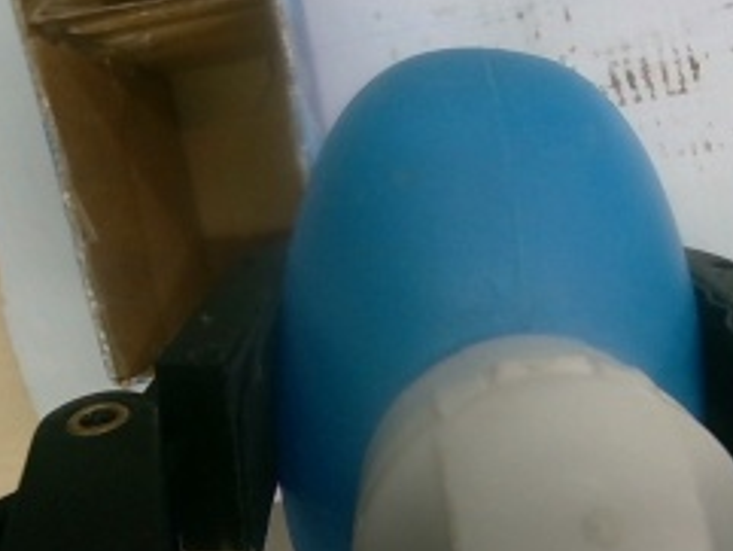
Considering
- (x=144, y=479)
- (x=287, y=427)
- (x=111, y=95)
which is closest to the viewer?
(x=144, y=479)

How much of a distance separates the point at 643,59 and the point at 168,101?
313 mm

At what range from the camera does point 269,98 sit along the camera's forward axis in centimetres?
43.2

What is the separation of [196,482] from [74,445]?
1.4 centimetres

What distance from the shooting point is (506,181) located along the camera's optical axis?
7.9cm

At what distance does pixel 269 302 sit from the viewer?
87mm

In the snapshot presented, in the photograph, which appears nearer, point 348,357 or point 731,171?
point 348,357

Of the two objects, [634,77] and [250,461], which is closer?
[250,461]

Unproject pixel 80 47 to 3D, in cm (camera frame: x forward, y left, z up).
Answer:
(31.0, 13.2, 10.6)

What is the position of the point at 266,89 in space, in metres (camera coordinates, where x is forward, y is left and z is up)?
(0.431, 0.065, 0.121)

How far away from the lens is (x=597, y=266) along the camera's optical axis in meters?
0.076

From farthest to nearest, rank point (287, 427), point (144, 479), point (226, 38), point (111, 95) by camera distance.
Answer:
point (226, 38), point (111, 95), point (287, 427), point (144, 479)

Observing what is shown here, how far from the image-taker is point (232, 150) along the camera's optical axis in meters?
0.437

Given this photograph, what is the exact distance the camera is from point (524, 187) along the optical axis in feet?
0.258

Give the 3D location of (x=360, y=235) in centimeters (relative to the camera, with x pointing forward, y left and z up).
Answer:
(8.1, 0.1, 0.5)

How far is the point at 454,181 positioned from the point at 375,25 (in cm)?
37.8

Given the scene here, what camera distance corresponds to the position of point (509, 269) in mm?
74

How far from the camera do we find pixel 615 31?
0.425 metres

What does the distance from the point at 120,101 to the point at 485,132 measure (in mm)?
304

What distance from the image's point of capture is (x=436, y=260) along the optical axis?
7.6 centimetres

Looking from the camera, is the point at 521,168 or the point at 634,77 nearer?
the point at 521,168

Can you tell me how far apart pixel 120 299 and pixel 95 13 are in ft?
0.405

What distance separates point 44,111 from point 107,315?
0.290ft
